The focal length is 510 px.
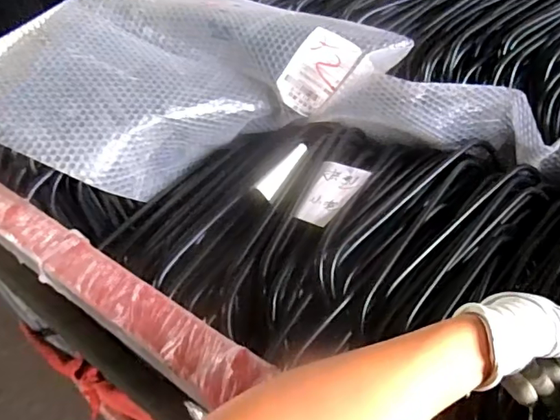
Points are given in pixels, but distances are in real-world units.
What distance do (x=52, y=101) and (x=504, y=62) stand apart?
0.606 metres

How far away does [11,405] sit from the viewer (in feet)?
5.446

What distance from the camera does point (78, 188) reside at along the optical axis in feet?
2.187

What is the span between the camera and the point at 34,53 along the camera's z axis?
70.2 centimetres

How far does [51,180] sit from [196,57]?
0.256 meters

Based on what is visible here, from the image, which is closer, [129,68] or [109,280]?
[109,280]

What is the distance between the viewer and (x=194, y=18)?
0.729 m

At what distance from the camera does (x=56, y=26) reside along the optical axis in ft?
2.386

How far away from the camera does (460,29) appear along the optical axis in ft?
2.495

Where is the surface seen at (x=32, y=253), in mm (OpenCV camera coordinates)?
(-224, 38, 503)

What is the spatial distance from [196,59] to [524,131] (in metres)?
0.473

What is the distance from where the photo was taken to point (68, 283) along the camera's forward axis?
471 mm

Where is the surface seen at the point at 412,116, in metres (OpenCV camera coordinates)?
(0.175, -0.123, 0.640)

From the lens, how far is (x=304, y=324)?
52.1 cm

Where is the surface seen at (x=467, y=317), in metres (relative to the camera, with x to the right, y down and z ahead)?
(0.125, 0.072, 0.330)

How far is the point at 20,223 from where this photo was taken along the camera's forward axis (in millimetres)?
536

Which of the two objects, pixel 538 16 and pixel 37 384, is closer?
pixel 538 16

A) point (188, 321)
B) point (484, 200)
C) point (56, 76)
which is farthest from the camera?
point (56, 76)

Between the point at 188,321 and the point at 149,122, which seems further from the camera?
the point at 149,122

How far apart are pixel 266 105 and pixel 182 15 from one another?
17.5 cm

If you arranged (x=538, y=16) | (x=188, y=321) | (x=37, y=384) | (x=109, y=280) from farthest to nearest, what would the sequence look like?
(x=37, y=384) > (x=538, y=16) > (x=109, y=280) > (x=188, y=321)

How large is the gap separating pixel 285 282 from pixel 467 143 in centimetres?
34.5

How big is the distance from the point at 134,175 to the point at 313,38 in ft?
1.012
